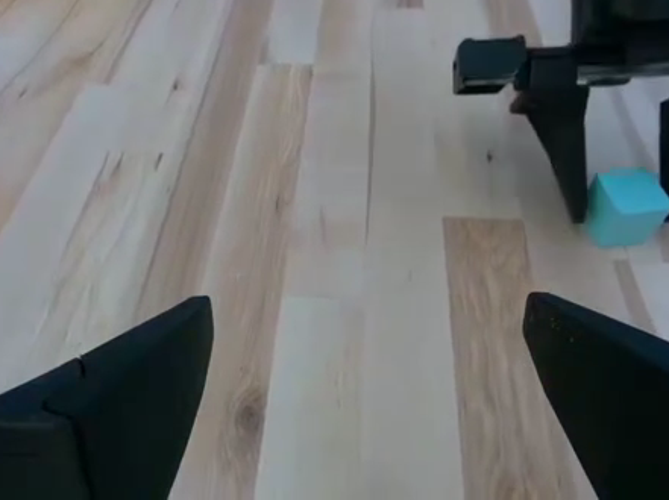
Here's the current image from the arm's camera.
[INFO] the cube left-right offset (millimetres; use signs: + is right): 149
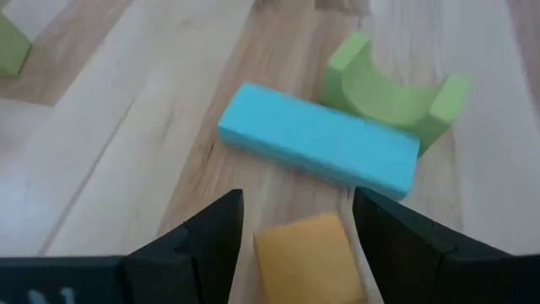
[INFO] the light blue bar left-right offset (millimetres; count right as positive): 10
